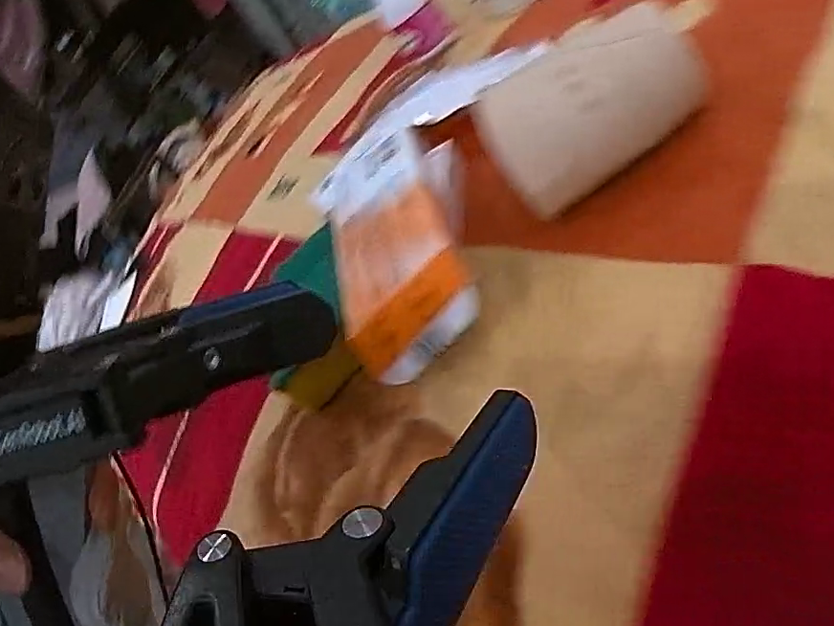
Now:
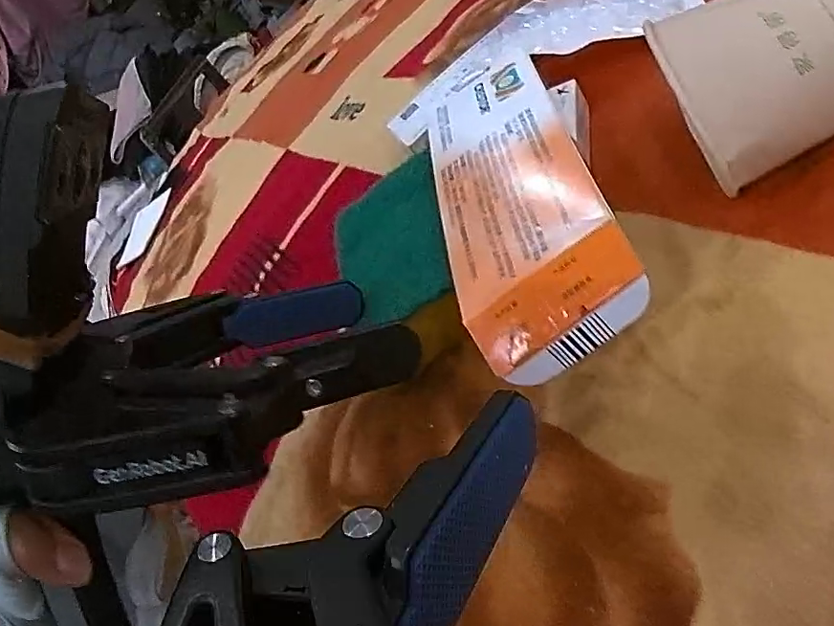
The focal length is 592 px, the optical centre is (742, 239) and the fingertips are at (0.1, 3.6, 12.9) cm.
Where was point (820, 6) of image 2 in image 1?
[608, 54]
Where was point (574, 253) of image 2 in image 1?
[419, 277]
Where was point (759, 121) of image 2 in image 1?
[557, 159]
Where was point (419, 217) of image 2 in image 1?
[328, 269]
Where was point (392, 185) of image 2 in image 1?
[311, 246]
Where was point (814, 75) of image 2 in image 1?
[600, 113]
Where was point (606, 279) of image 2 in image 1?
[441, 293]
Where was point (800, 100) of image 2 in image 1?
[589, 137]
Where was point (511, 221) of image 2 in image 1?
[379, 260]
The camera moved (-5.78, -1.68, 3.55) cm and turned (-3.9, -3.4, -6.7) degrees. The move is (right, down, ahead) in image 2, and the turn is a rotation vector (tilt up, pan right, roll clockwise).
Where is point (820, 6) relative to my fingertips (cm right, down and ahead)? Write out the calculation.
In image 1: (608, 54)
Lens distortion: too large to triangulate
Depth ~ 18.5 cm
Right of the camera ~ 2.6 cm
Down from the camera ~ -7.8 cm
Offset = (right, down, depth) - fingertips = (2.6, -7.8, 18.5) - (0.1, 3.6, 12.9) = (2.5, -11.4, 5.6) cm
Is that point where the fingertips would close? no
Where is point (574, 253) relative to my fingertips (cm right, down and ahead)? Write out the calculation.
In image 1: (419, 277)
Lens distortion: too large to triangulate
Depth ~ 16.2 cm
Right of the camera = (x - centre x) * depth / focal length = (574 - 742) * 16.2 / 592 = -4.6 cm
Down from the camera = (y - centre y) * depth / focal length = (253 - 239) * 16.2 / 592 = 0.4 cm
Offset = (right, down, depth) - fingertips = (-4.6, 0.4, 16.2) - (0.1, 3.6, 12.9) = (-4.7, -3.2, 3.3) cm
Is that point where the fingertips would close? no
